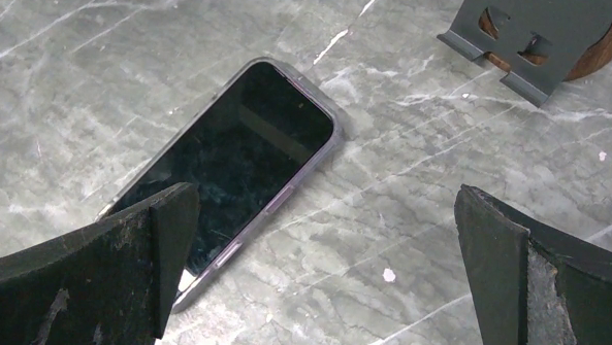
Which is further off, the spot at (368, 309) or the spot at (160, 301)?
the spot at (368, 309)
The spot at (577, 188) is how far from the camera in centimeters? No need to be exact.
23 centimetres
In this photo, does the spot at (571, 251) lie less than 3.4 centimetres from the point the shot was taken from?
no
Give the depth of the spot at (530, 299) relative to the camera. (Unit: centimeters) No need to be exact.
9 centimetres
